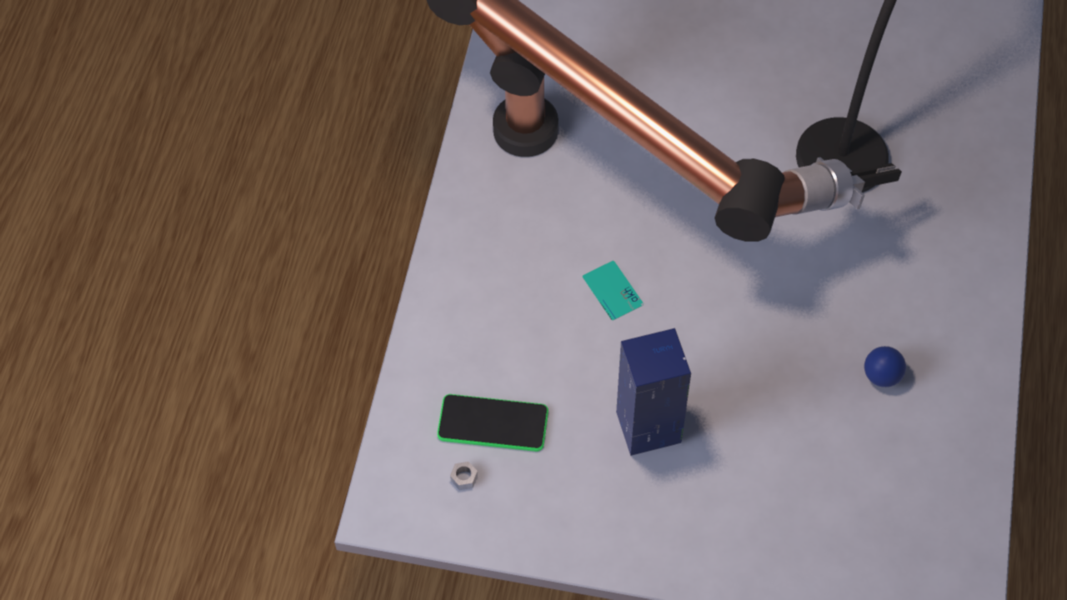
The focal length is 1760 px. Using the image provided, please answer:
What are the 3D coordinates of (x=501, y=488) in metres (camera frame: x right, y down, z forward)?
(-0.043, 0.254, 2.363)

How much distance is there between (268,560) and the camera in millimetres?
3239

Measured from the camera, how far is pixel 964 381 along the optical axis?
7.998 ft

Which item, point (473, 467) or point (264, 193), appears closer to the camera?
point (473, 467)

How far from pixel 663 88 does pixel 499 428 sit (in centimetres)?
63.2

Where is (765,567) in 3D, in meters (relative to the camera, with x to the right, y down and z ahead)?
(0.304, 0.350, 2.303)

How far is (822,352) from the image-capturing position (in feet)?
8.082

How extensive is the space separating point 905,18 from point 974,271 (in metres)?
0.467

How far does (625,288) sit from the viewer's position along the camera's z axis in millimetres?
2518

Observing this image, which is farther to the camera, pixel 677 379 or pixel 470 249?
pixel 470 249

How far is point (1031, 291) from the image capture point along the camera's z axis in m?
3.512

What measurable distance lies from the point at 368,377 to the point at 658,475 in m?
1.170

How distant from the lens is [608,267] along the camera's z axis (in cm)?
253.6

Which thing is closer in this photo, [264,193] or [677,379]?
[677,379]

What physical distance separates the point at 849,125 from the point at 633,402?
0.579 m

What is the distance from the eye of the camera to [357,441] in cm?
336.0

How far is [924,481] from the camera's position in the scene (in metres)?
2.362
